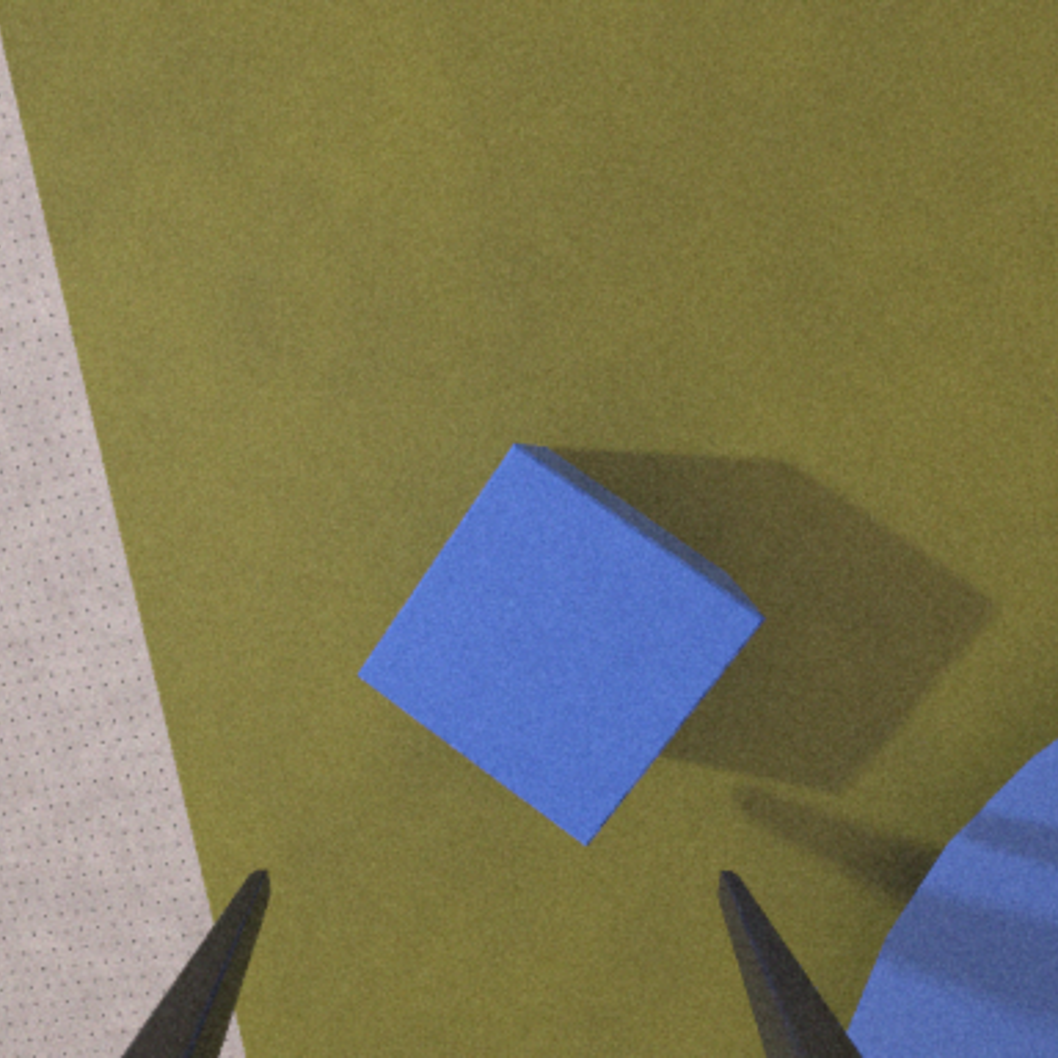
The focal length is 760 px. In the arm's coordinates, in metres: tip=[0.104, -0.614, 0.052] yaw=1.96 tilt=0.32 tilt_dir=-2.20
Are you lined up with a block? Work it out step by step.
Block: at (560, 640)
Where the gripper would land: (544, 725)
Offset right in the picture ≈ 0.008 m
Offset up in the picture ≈ 0.032 m
Picture right, in the arm's axes = (cos(yaw), sin(yaw)) = (cos(1.96), sin(1.96)) = (-0.379, 0.925)
Picture up, in the arm's axes = (-sin(yaw), cos(yaw)) = (-0.925, -0.379)
Move = offset right · picture right + offset up · picture up = 0.008 · (-0.379, 0.925) + 0.032 · (-0.925, -0.379) = (-0.033, -0.005) m
Goal = tip + move = (0.104, -0.614) + (-0.033, -0.005) = (0.071, -0.619) m
Distance to move = √((-0.033)² + (-0.005)²) = 0.033 m
Lined up (within 0.02 m)? 0.033 ≥ 0.02, so no
